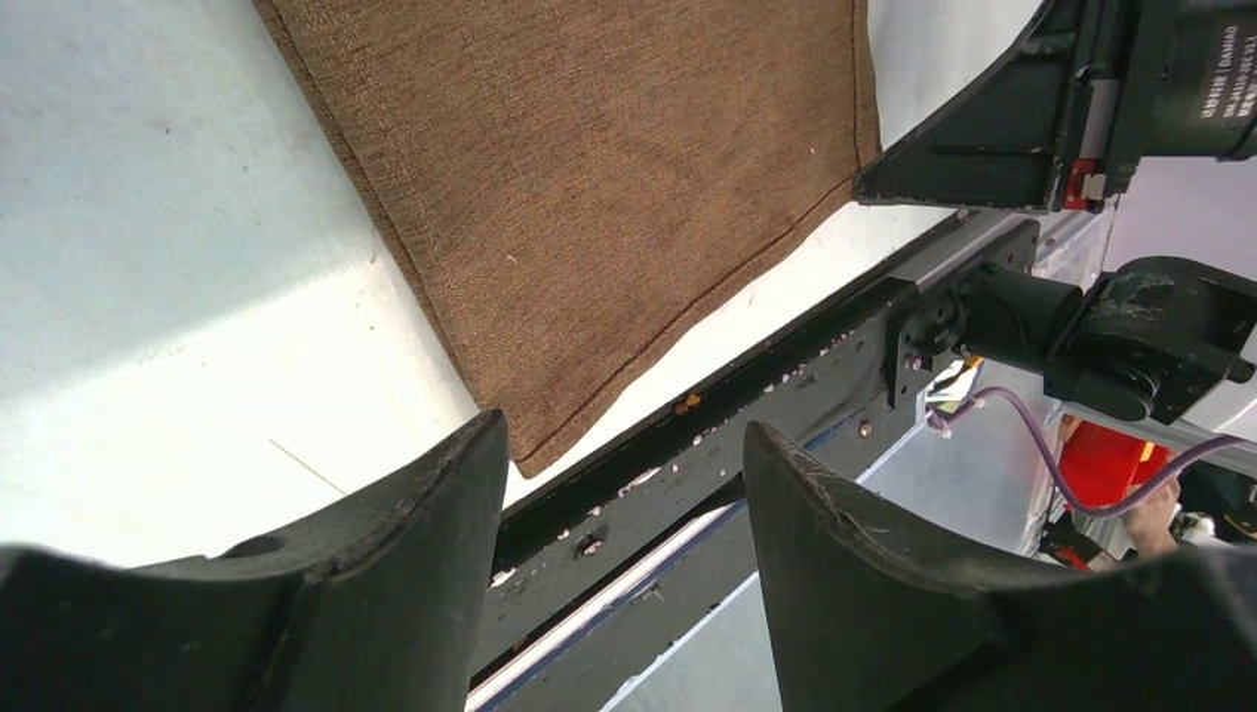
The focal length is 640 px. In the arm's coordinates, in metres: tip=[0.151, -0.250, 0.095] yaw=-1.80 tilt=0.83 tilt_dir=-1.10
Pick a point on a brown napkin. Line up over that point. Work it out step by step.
Brown napkin: pixel (599, 149)
Where the gripper would land: (469, 343)
Offset right in the picture ≈ 0.056 m
Offset up in the picture ≈ 0.057 m
Picture right, in the arm's axes = (cos(yaw), sin(yaw)) = (cos(-1.80), sin(-1.80)) = (-0.227, -0.974)
Picture up, in the arm's axes = (-sin(yaw), cos(yaw)) = (0.974, -0.227)
Move = offset right * picture right + offset up * picture up = 0.056 * (-0.227, -0.974) + 0.057 * (0.974, -0.227) = (0.043, -0.067) m
New position = tip + move = (0.151, -0.250) + (0.043, -0.067) = (0.194, -0.317) m
Distance to move = sqrt(0.043^2 + (-0.067)^2) = 0.080 m
Lined up before moving (within 0.02 m)? 0.080 >= 0.02, so no
